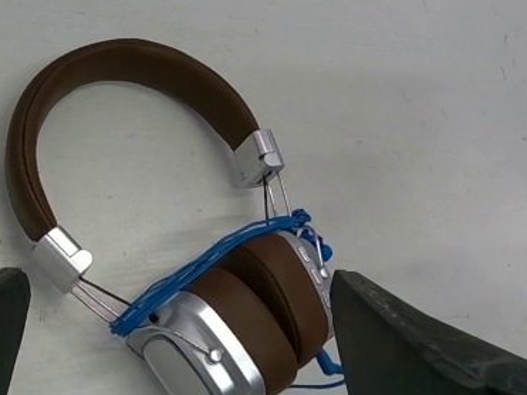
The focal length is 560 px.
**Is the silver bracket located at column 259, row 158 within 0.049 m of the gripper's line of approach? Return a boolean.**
false

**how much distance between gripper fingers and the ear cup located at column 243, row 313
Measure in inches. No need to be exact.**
Around 5 in to the ear cup located at column 243, row 313.

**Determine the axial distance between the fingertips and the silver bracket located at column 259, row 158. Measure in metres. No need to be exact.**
Still 0.16 m.

